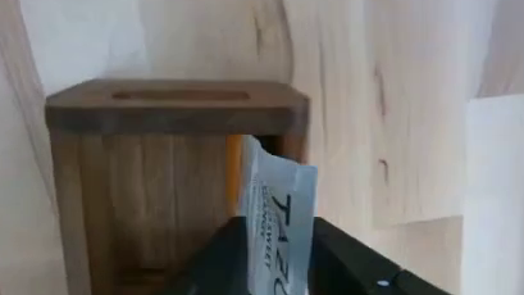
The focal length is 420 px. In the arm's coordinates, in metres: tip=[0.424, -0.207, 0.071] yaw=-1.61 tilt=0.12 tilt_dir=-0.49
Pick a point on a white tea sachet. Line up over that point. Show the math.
White tea sachet: at (277, 259)
Where the gripper would land: (282, 240)
Offset right in the picture ≈ -0.003 m
Offset up in the picture ≈ 0.001 m
Picture right, in the arm's axes = (cos(yaw), sin(yaw)) = (cos(-1.61), sin(-1.61)) = (-0.039, -0.999)
Picture up, in the arm's axes = (-sin(yaw), cos(yaw)) = (0.999, -0.039)
Move = offset right * picture right + offset up * picture up = -0.003 * (-0.039, -0.999) + 0.001 * (0.999, -0.039) = (0.001, 0.003) m
Target = tip + move = (0.424, -0.207) + (0.001, 0.003) = (0.425, -0.204) m
Length of the move = sqrt(0.001^2 + 0.003^2) = 0.003 m
Lined up before the move (within 0.02 m)? 0.003 < 0.02, so yes
